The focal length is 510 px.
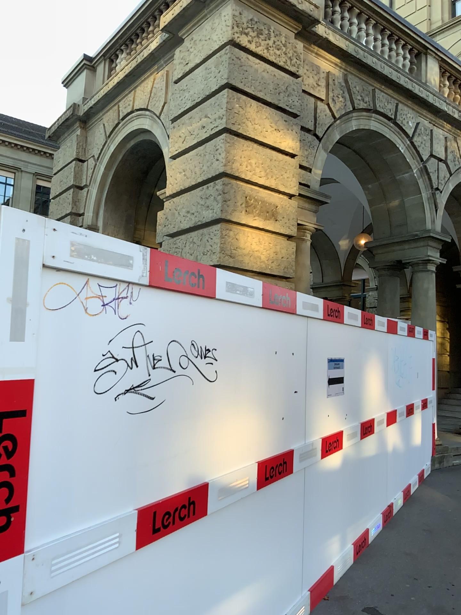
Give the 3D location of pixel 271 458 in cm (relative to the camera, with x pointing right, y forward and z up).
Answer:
(24, 297, -92)

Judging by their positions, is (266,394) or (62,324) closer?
(62,324)

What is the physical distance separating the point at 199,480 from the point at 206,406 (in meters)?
0.34

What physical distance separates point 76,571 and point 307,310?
219cm

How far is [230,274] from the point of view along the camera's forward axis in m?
2.61

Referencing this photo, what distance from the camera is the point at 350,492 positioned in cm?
434

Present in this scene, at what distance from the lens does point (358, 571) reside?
4.03m

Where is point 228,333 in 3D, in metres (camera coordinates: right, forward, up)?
(-0.01, 2.59, -0.17)

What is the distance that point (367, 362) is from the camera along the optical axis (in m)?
4.58

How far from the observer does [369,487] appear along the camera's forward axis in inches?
189

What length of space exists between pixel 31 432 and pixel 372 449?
394cm

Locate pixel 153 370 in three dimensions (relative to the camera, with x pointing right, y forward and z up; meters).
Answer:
(-0.30, 2.05, -0.28)

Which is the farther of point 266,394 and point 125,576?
point 266,394

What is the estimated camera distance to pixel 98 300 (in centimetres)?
179

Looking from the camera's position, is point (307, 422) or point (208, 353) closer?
point (208, 353)

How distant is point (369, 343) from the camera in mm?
4613

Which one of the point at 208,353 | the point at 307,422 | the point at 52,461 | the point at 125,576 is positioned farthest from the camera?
the point at 307,422

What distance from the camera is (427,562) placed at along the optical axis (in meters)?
4.25

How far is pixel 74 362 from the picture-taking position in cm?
170

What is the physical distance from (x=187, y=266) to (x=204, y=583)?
4.79 ft

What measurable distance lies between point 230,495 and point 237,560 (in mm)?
365

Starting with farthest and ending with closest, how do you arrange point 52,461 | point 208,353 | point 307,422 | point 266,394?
point 307,422 > point 266,394 > point 208,353 > point 52,461

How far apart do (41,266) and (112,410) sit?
594mm
